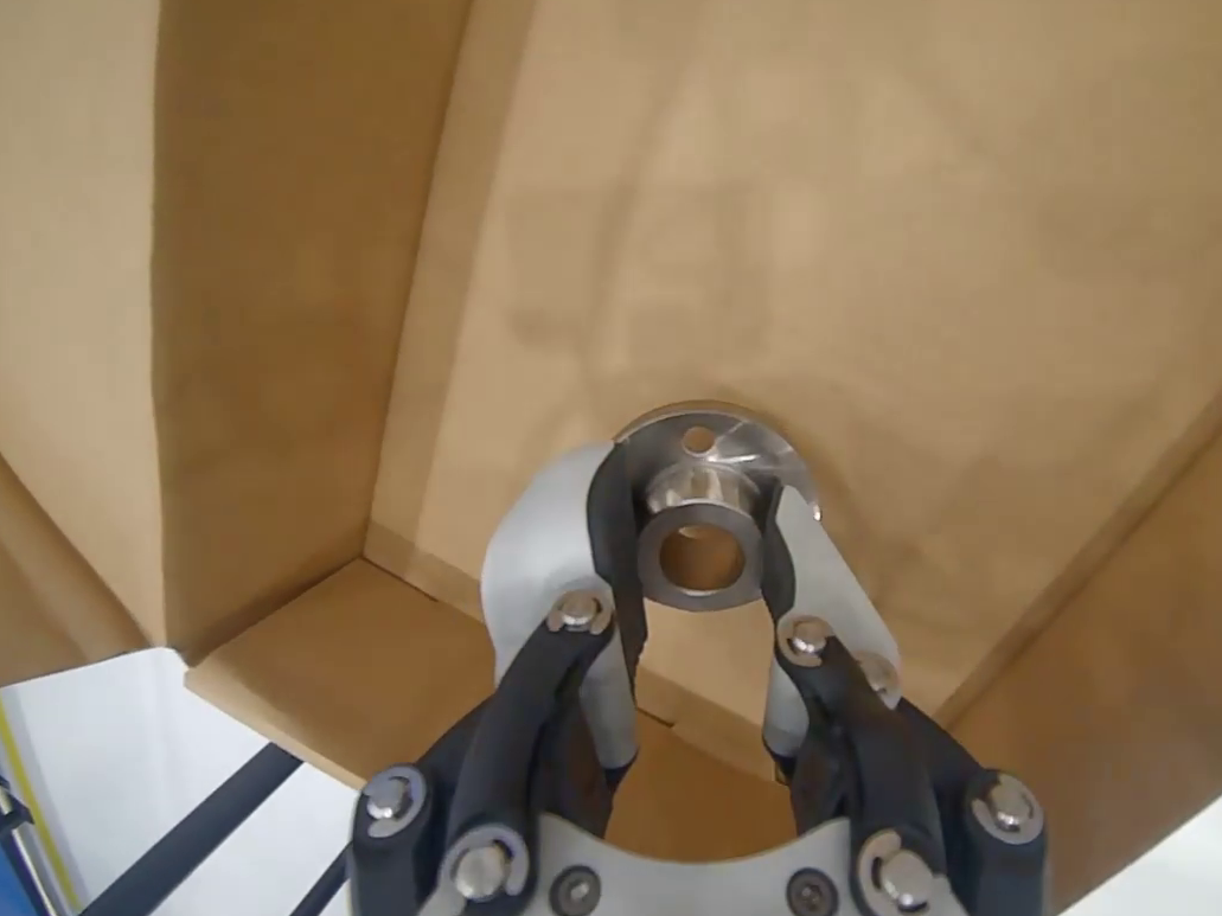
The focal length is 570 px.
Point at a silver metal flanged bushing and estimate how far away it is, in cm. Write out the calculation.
Pixel: (704, 463)
Opposite edges: (707, 403), (739, 604)
Size in pixels = sqrt((739 - 707)^2 + (604 - 403)^2) = 204 px
True size: about 4.8 cm
Depth = focal length * true size / size in pixels = 570 * 4.8 / 204 = 13.4 cm
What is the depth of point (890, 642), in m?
0.095
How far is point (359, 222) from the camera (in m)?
0.128
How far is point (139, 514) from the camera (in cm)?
11.6
